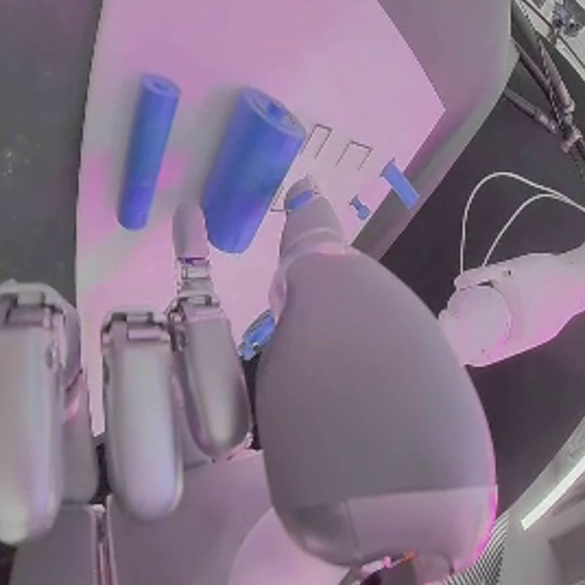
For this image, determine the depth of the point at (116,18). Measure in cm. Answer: About 6.2 cm.
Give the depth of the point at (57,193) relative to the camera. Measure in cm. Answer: Maybe 8.9 cm.
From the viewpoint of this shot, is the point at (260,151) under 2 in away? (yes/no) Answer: no
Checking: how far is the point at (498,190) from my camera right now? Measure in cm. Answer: Roughly 63.1 cm.
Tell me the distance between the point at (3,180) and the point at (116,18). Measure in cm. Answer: My estimate is 6.0 cm.
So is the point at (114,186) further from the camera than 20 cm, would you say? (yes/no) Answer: no
